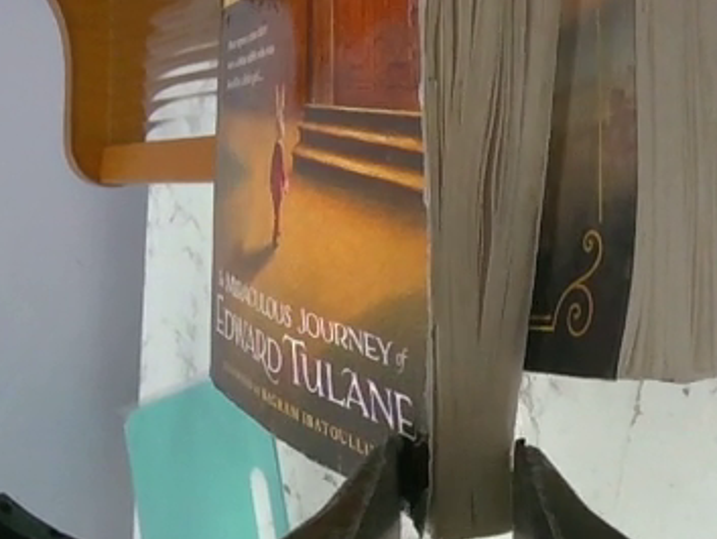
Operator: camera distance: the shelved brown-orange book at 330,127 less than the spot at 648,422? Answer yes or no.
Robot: Yes
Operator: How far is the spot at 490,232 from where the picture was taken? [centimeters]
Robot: 13.2 cm from the camera.
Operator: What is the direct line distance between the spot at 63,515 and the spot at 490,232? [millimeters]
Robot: I get 859 mm.
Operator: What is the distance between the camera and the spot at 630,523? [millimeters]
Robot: The camera is 366 mm from the spot at 630,523.
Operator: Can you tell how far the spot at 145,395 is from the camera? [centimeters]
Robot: Around 83.5 cm.
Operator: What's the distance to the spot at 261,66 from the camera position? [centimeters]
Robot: 20.5 cm, roughly.
